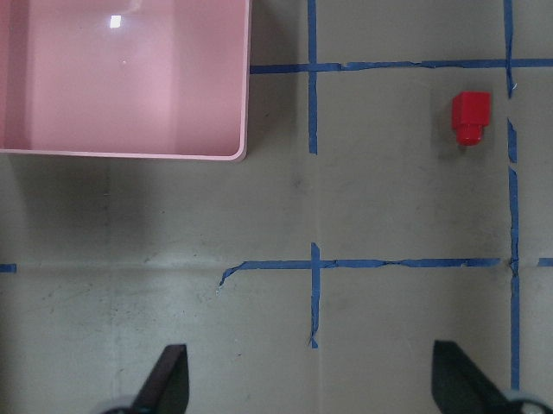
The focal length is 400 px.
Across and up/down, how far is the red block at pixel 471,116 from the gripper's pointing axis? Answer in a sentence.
It's 20 cm right and 13 cm up in the gripper's frame.
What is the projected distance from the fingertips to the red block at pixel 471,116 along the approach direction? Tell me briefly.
About 31 cm.
